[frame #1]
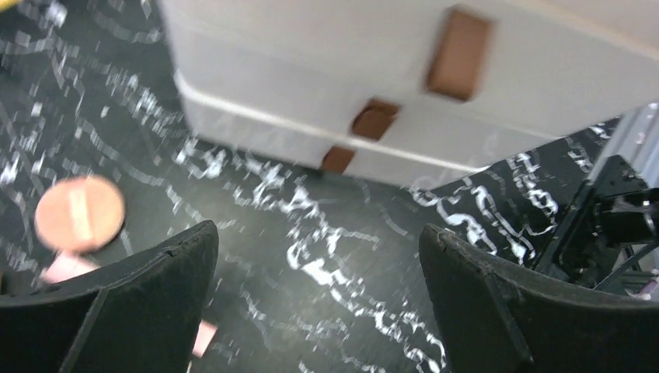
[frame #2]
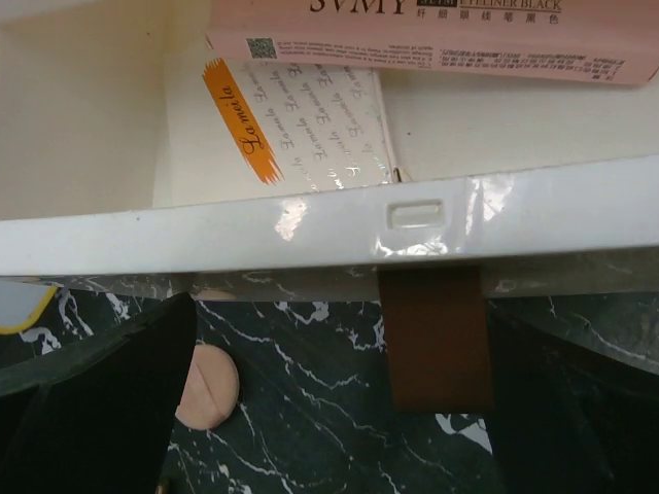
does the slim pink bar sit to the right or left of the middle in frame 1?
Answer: left
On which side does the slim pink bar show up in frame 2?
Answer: right
